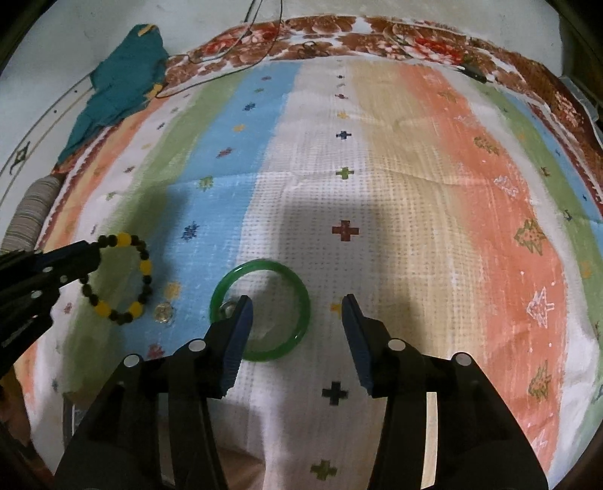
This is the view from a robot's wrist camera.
(1) For this image, determine the depth of the surface at x=417, y=368.
Solution: Its depth is about 6.3 cm.
(2) Report the point-to-point distance between the surface at x=339, y=230 and the surface at x=452, y=170.
Solution: About 14.0 cm.
(3) Tell me how far into the scene the surface at x=439, y=147 sits, measured from the camera.
Solution: 20.7 cm from the camera.
(4) Which one's further back, the surface at x=246, y=133 or the surface at x=219, y=310?
Solution: It's the surface at x=246, y=133.
(5) Check whether the surface at x=380, y=368 lies at a greater depth than the surface at x=339, y=230.
Solution: No.
(6) What's the camera's distance to the surface at x=452, y=170?
Solution: Depth: 18.9 cm.
(7) Checking: how far is the surface at x=246, y=133 from the surface at x=417, y=368?
Solution: approx 29.6 cm
(8) The surface at x=219, y=310 from the surface at x=439, y=147, distance?
Solution: Best guess: 26.9 cm.
